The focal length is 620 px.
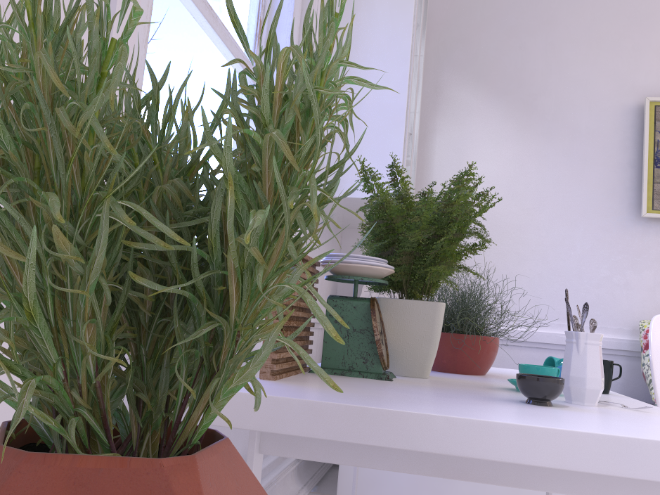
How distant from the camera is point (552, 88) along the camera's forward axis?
11.1ft

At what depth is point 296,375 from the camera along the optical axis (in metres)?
1.19

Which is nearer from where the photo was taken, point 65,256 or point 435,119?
point 65,256

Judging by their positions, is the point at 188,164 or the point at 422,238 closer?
the point at 188,164

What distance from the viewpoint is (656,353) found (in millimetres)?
1844

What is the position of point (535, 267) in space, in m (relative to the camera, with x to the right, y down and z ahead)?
(1.08, 0.10, 3.27)

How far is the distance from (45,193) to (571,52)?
3637 mm

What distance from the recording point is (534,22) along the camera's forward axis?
3.45m

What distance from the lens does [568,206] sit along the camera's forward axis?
3.28m

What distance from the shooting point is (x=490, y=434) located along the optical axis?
2.62 ft

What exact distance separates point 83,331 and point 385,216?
1.21 metres

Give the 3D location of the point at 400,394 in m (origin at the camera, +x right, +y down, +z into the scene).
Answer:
(0.12, 0.24, 1.03)

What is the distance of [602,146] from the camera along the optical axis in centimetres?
330

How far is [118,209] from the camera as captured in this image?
0.69 ft

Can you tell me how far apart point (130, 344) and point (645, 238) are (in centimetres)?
338

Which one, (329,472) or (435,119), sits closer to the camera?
(329,472)

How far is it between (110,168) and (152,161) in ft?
0.06

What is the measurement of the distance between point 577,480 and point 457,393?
0.98ft

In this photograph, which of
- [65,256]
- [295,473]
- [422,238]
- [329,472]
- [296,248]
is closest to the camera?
[65,256]

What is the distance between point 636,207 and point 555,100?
71 centimetres

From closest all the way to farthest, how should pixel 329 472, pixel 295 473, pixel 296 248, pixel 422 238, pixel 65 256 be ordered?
pixel 65 256
pixel 296 248
pixel 422 238
pixel 295 473
pixel 329 472

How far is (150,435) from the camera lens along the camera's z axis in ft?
0.90

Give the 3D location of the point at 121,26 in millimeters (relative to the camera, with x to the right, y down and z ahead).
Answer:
(-363, -386, 1087)
